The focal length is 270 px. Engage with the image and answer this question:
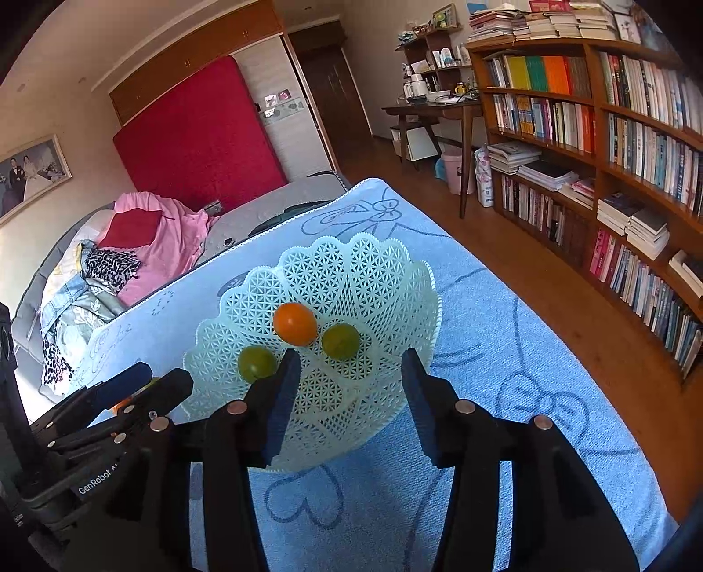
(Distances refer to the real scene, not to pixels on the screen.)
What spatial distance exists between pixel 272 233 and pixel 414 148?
8.027 feet

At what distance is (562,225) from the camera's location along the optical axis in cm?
104.6

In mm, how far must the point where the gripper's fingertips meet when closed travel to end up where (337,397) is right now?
77

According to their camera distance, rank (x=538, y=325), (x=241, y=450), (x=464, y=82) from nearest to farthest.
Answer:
(x=241, y=450), (x=538, y=325), (x=464, y=82)

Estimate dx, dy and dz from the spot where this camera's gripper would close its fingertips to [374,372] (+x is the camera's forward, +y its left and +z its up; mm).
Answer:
(68, -18, -26)

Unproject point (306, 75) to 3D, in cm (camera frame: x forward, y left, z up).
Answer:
(381.1, 77.3, 394.1)

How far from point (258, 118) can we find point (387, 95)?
6.127 ft

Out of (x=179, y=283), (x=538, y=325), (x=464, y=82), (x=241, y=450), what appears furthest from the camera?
(x=464, y=82)

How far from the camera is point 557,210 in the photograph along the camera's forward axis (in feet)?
3.426

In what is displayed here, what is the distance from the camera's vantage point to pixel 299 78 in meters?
2.460

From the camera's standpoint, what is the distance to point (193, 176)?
8.163ft

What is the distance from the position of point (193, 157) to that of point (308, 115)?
1424mm

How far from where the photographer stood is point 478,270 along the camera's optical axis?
0.812 ft

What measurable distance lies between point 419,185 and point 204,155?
2.280 m

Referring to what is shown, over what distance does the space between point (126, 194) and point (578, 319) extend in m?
3.027

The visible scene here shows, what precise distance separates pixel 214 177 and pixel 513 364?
3.148m

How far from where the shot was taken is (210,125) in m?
2.229

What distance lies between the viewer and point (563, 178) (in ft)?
3.086

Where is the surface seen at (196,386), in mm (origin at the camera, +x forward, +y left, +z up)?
(190, 127, -81)

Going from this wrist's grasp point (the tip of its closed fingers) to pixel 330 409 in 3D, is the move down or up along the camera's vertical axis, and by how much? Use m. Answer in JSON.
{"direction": "down", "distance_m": 0.053}

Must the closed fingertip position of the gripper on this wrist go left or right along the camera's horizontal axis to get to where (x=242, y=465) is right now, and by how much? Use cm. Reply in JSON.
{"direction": "left", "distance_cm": 2.9}

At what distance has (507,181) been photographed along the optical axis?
1370mm

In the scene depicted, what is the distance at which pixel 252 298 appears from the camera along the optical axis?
27.0cm

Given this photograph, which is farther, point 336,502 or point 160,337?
point 160,337

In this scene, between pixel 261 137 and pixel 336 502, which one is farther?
pixel 261 137

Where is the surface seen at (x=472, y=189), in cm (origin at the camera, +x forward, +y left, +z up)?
(174.4, -91.3, 73.0)

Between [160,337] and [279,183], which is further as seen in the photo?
[279,183]
